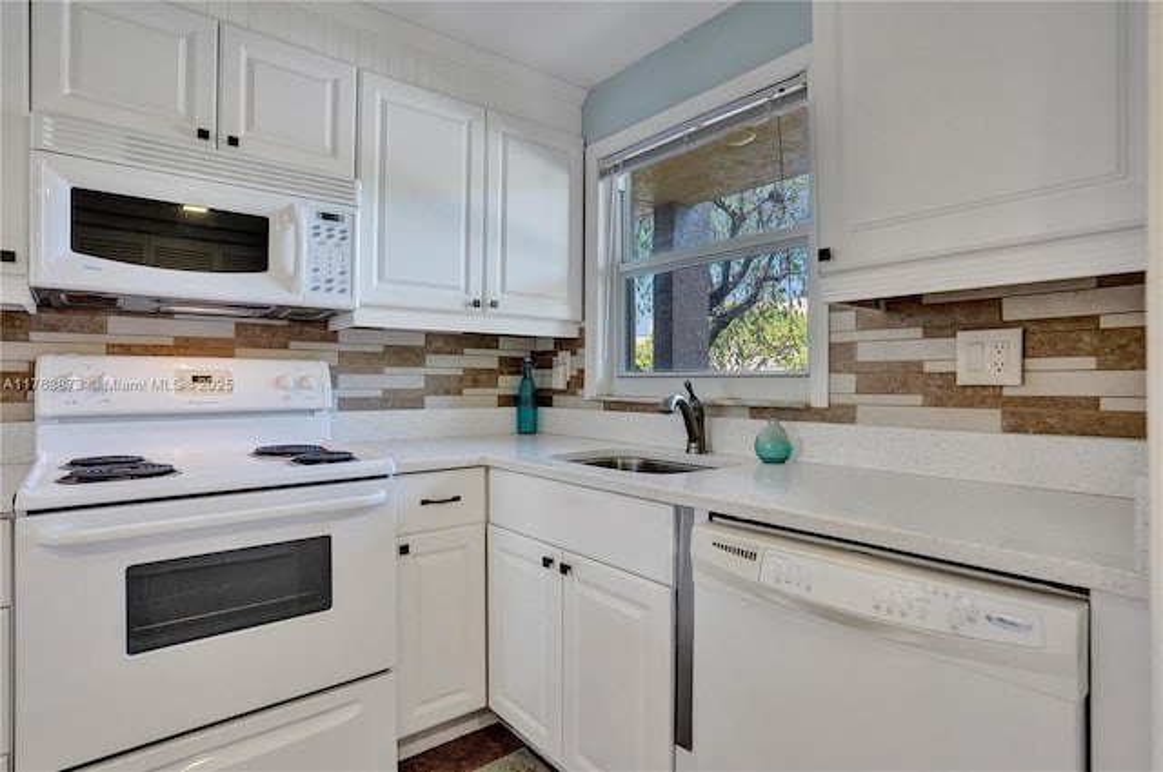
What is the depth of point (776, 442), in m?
1.688
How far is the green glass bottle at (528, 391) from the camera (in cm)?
256.4
